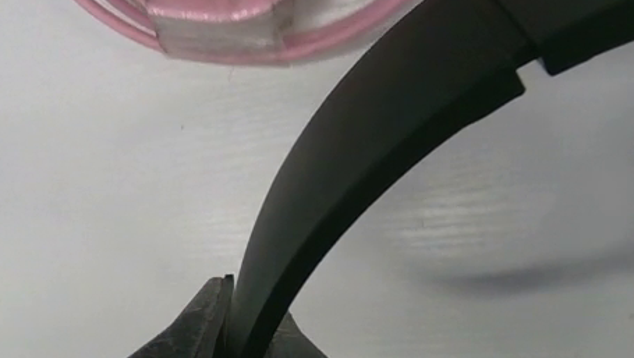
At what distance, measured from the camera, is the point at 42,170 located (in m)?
0.275

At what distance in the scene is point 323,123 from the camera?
91 mm

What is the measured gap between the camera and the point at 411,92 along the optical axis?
7.6cm

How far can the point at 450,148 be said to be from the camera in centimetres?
24.6

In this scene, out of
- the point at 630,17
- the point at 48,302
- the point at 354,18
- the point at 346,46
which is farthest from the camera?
the point at 48,302

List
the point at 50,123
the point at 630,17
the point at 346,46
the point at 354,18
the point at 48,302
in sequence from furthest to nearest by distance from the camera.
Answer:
1. the point at 48,302
2. the point at 50,123
3. the point at 346,46
4. the point at 354,18
5. the point at 630,17

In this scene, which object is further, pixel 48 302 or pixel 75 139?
pixel 48 302

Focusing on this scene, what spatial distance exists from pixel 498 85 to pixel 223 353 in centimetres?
6.1

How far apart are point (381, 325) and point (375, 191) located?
0.674 feet

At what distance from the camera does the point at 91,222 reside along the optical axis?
278mm

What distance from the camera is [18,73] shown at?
0.264 meters

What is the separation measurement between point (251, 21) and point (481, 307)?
15.2 centimetres

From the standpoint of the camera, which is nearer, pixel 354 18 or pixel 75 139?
pixel 354 18

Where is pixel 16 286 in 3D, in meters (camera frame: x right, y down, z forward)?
(-0.154, 0.055, 0.294)

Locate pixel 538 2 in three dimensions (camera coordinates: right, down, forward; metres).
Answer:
(0.025, -0.020, 0.073)

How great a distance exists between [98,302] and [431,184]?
170mm

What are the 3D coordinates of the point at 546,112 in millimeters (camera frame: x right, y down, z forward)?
(86, -25, 237)

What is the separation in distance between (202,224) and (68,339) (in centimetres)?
10.2

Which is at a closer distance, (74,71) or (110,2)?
(110,2)

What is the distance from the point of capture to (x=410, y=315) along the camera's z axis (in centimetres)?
26.6

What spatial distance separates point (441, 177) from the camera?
0.249 meters

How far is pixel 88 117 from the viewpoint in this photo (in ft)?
0.869

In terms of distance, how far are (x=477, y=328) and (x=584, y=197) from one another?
7.0cm
